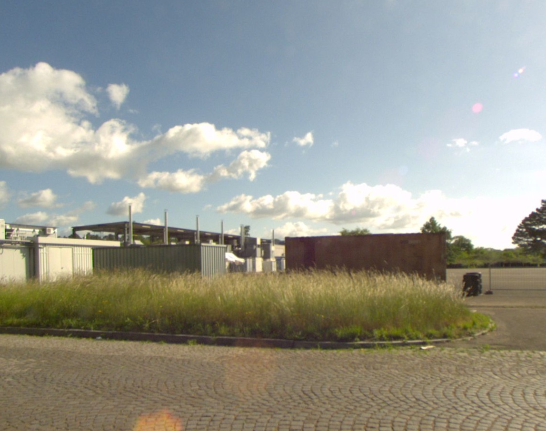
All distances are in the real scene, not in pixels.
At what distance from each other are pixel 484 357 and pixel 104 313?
9.20m

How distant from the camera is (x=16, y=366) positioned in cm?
744

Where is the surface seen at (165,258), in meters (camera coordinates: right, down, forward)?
(-4.81, 1.99, 19.66)

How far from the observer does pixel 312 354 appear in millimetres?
8423

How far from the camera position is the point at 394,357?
7.98 m

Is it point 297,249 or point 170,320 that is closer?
point 170,320

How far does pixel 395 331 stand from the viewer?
9005 mm

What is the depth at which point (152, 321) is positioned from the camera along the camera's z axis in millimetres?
10635

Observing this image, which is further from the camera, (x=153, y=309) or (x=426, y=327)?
(x=153, y=309)

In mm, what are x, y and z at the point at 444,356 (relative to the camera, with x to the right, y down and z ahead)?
(3252, 2655, 7814)

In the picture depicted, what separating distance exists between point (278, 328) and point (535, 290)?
17359 millimetres

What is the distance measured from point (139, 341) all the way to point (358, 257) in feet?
29.6

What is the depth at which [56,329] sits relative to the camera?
11.2 metres

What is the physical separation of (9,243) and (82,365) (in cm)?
3310

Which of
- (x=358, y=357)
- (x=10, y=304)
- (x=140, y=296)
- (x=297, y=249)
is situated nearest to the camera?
(x=358, y=357)

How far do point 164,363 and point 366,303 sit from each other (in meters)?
4.82

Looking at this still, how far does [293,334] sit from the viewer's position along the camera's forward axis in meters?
9.05

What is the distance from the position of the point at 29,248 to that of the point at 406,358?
122 feet

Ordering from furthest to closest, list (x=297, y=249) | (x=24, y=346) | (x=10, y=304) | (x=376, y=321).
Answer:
1. (x=297, y=249)
2. (x=10, y=304)
3. (x=24, y=346)
4. (x=376, y=321)

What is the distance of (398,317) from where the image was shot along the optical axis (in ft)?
30.7

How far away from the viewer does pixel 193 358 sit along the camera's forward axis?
8.04 meters

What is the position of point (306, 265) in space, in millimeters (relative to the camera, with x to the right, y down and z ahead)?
(1359, 1987, 16921)

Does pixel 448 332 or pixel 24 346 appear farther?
pixel 24 346
